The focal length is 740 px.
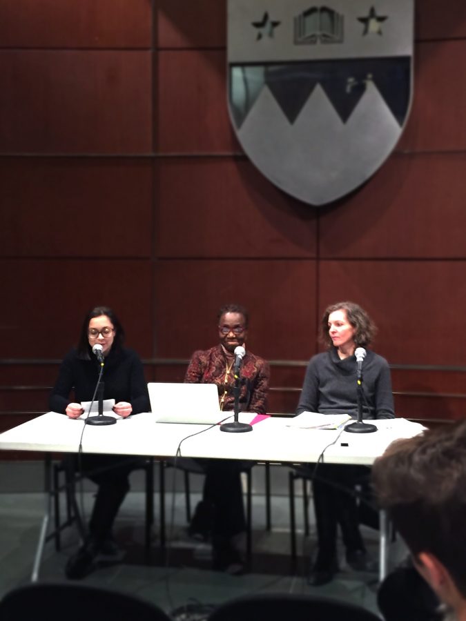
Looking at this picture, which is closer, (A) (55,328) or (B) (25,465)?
(B) (25,465)

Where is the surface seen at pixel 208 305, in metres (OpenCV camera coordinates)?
(-0.16, -0.03, 4.62)

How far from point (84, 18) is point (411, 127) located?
2109 millimetres

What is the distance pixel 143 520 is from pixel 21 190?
2527 mm

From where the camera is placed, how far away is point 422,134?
438 cm

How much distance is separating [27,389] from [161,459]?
2081mm

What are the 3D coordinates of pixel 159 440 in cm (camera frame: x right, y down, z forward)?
(-29, 52, 292)

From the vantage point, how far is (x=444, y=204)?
14.4ft

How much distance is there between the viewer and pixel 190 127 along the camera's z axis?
4.58 m

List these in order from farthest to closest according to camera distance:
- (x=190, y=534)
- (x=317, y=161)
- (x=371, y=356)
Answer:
(x=317, y=161) → (x=371, y=356) → (x=190, y=534)

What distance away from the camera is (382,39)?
4.26 meters

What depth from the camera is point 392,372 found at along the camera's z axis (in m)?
4.48

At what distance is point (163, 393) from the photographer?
324cm

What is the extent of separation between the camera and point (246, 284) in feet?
15.1

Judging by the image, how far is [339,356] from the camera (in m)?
3.71

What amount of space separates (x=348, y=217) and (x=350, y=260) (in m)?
0.27

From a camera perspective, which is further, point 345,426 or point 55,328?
point 55,328

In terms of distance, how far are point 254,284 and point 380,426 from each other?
5.37 feet

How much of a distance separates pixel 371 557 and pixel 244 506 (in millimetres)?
579

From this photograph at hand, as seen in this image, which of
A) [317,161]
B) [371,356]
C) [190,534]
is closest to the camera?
[190,534]

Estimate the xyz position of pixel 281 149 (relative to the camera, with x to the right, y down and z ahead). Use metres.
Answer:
(0.29, -0.97, 4.42)

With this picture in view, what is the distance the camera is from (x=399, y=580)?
2039mm

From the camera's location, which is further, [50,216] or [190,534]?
[50,216]
